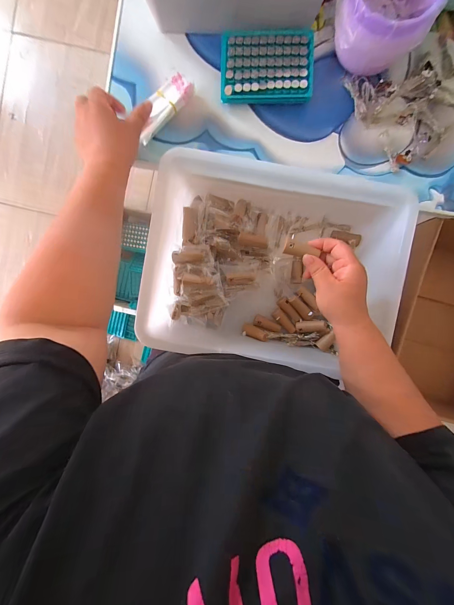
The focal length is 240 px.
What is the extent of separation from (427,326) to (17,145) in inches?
60.38

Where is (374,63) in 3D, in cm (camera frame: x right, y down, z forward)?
(20.5, -33.2, 33.9)

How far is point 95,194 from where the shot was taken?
28.4 cm

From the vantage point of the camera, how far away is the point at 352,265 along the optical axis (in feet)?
0.98

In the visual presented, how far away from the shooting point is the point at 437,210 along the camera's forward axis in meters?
0.37

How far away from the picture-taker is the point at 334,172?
1.225 feet

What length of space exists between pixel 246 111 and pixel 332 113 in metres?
0.13

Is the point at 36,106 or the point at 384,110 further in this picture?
the point at 36,106

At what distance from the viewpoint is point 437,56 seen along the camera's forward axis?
1.187ft

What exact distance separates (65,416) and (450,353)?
885mm

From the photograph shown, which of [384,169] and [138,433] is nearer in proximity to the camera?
[138,433]

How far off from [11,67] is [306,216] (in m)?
1.21

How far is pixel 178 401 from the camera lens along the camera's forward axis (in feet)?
0.70

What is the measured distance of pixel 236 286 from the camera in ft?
1.40

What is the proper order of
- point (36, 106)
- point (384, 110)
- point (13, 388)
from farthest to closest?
point (36, 106) > point (384, 110) > point (13, 388)

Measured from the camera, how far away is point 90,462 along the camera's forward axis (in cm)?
15.9

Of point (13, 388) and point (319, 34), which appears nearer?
point (13, 388)

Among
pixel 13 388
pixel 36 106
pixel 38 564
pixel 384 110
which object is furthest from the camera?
pixel 36 106

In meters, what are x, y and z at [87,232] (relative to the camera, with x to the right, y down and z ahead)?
(-0.157, -0.078, 0.274)

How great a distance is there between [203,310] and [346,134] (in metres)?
0.35

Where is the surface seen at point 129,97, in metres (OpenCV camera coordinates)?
(-0.150, -0.315, 0.374)

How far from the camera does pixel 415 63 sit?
1.181 ft

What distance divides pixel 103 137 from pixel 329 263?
324 millimetres
